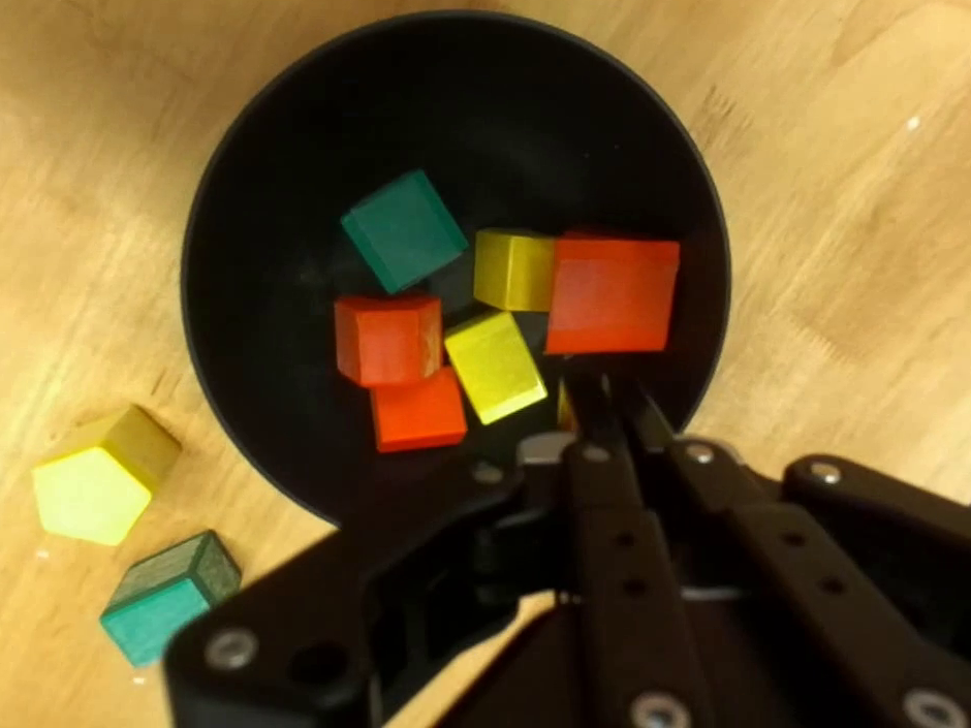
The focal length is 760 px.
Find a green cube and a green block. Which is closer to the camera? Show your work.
Green cube: at (404, 233), depth ≈ 26.1 cm
Green block: at (169, 598), depth ≈ 28.8 cm
Compare the depths: 26.1 < 28.8
Answer: green cube
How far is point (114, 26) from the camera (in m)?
0.259
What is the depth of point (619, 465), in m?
0.123
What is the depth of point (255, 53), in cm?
26.6
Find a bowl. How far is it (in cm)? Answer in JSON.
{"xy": [278, 181], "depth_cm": 25.1}
